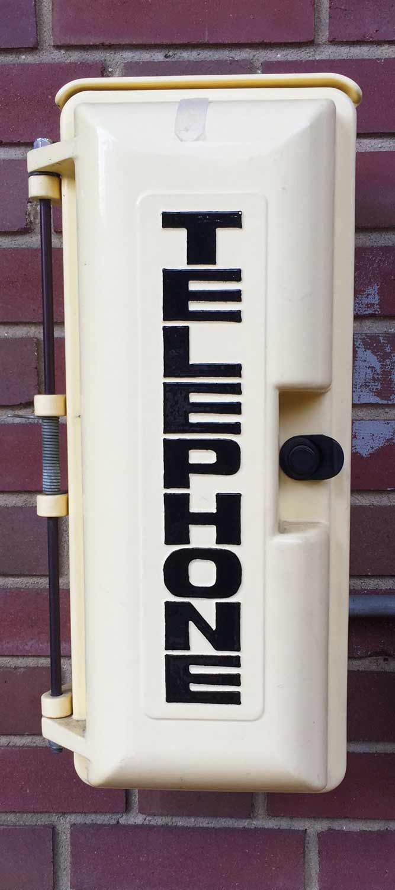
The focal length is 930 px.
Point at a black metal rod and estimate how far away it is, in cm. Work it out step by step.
Position in the image: (51, 387)
Edge pixels: (44, 198), (54, 694)
Span in pixels = √((54 - 44)² + (694 - 198)²) = 496 px
Real span ≈ 35.1 cm
Distance = focal length · real span / span in pixels = 930 · 35.1 / 496 = 65.8 cm
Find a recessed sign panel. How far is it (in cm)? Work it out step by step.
Position in the image: (204, 452)
Edge pixels: (204, 195), (204, 715)
Span in pixels = 715 - 195 = 520 px
Real span ≈ 33.6 cm
Distance = focal length · real span / span in pixels = 930 · 33.6 / 520 = 60.1 cm
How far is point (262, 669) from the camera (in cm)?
61.3
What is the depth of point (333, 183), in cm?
60.2
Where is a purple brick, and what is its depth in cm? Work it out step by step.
Position in the image: (186, 67)
Edge pixels: (124, 69), (251, 66)
Span in pixels = √((251 - 124)² + (69 - 66)²) = 127 px
Real span ≈ 10.1 cm
Distance = focal length · real span / span in pixels = 930 · 10.1 / 127 = 74.0 cm
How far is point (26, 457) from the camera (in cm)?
78.0
